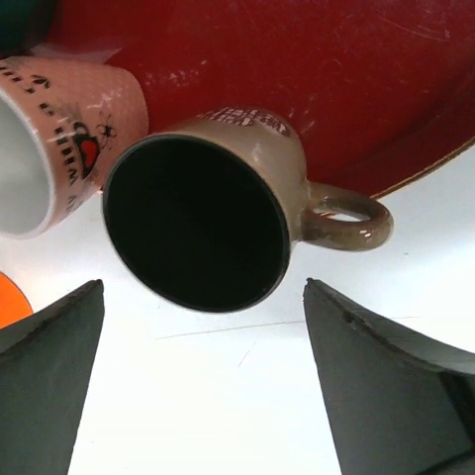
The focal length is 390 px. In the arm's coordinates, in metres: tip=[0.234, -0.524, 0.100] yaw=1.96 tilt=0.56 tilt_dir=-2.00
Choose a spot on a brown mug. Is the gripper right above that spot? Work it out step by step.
Brown mug: at (197, 223)
Where the gripper would land: (204, 286)
Offset right in the picture ≈ -0.011 m
Offset up in the picture ≈ 0.018 m
Picture right, in the arm's axes = (cos(yaw), sin(yaw)) = (cos(1.96), sin(1.96)) = (-0.379, 0.925)
Picture up, in the arm's axes = (-sin(yaw), cos(yaw)) = (-0.925, -0.379)
Move = offset right * picture right + offset up * picture up = -0.011 * (-0.379, 0.925) + 0.018 * (-0.925, -0.379) = (-0.012, -0.017) m
New position = tip + move = (0.234, -0.524) + (-0.012, -0.017) = (0.222, -0.541) m
Length of the move = sqrt((-0.012)^2 + (-0.017)^2) = 0.021 m
Lined up (within 0.02 m)? 0.021 >= 0.02, so no
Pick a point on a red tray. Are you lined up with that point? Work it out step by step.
Red tray: at (364, 80)
Where the gripper would land: (204, 286)
Offset right in the picture ≈ 0.042 m
Offset up in the picture ≈ 0.068 m
Picture right, in the arm's axes = (cos(yaw), sin(yaw)) = (cos(1.96), sin(1.96)) = (-0.379, 0.925)
Picture up, in the arm's axes = (-sin(yaw), cos(yaw)) = (-0.925, -0.379)
Move = offset right * picture right + offset up * picture up = 0.042 * (-0.379, 0.925) + 0.068 * (-0.925, -0.379) = (-0.079, 0.013) m
New position = tip + move = (0.234, -0.524) + (-0.079, 0.013) = (0.155, -0.511) m
Length of the move = sqrt((-0.079)^2 + 0.013^2) = 0.080 m
Lined up (within 0.02 m)? 0.080 >= 0.02, so no
